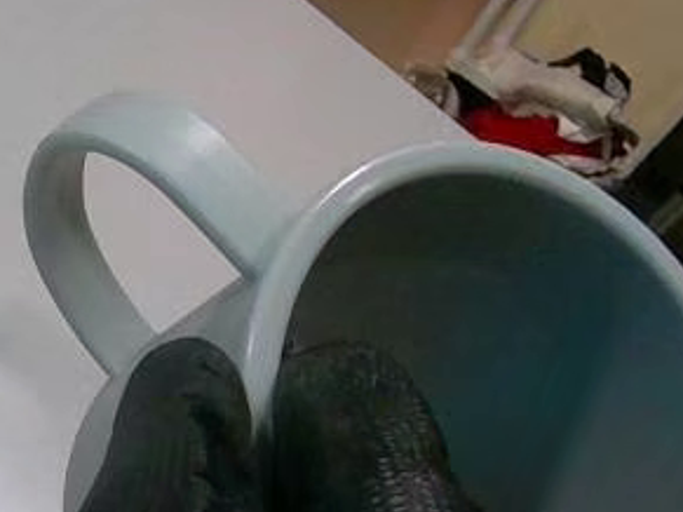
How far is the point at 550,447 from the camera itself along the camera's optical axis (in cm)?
14.4

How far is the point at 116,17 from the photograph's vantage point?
16.71 inches

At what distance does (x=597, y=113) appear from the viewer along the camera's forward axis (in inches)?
60.02

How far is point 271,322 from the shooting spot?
0.318 feet

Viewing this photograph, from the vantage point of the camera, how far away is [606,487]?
0.14 meters

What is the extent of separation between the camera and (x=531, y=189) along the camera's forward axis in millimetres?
125

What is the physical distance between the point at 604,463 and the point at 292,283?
2.46 inches

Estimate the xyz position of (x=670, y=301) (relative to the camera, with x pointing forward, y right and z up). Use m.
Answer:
(0.137, 0.044, -0.006)

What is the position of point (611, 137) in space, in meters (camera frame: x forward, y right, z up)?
(1.560, 0.406, 0.179)

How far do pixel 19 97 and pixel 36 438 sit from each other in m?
0.16

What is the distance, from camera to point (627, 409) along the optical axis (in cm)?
13.8

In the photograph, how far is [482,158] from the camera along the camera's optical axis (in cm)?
12.0

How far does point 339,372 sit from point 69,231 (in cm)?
7.8

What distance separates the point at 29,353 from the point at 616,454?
6.43 inches

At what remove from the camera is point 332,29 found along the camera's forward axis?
55.5 cm

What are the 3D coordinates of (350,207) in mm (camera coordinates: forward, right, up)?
(107, 1, 5)

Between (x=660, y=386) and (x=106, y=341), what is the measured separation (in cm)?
8.6
